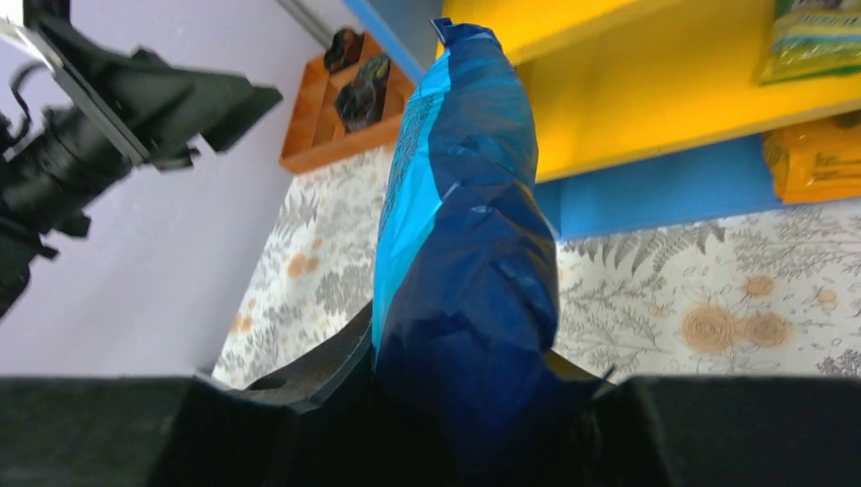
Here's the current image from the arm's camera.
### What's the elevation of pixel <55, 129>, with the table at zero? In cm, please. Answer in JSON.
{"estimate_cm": 40.0}

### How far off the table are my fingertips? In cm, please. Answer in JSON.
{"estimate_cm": 33.6}

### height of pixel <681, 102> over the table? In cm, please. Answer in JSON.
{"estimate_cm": 14.0}

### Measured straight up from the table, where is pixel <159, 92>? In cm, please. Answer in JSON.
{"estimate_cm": 37.5}

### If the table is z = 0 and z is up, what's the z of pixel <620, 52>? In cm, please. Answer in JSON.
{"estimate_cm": 13.9}

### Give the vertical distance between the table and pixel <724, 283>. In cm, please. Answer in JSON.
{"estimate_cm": 0.0}

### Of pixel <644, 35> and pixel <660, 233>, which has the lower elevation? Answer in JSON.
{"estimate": "pixel <660, 233>"}

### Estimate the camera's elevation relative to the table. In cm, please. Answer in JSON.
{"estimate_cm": 45.6}

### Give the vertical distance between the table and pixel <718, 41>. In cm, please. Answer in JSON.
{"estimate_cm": 14.0}

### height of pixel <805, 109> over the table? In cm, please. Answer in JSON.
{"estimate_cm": 13.8}

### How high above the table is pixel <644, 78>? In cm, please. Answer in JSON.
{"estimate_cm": 13.9}

